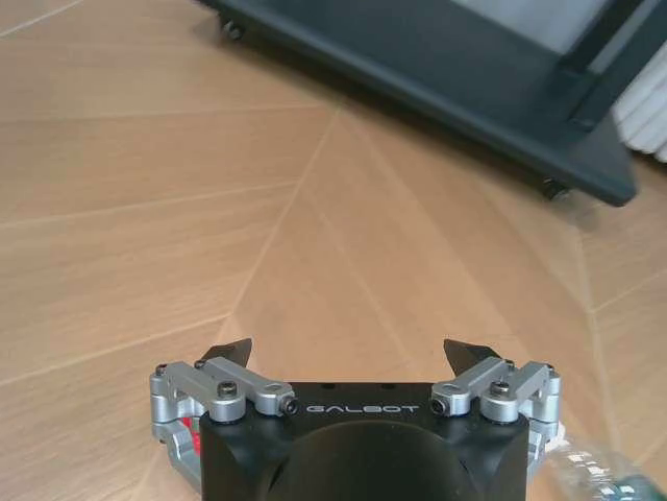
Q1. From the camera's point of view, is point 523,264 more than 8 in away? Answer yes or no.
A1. Yes.

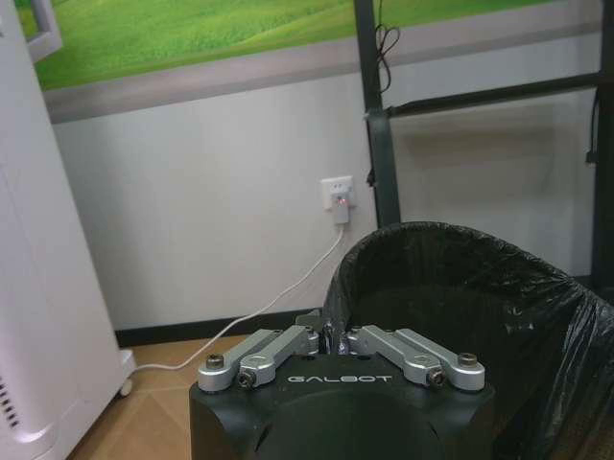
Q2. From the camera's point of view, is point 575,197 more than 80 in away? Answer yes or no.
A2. No.

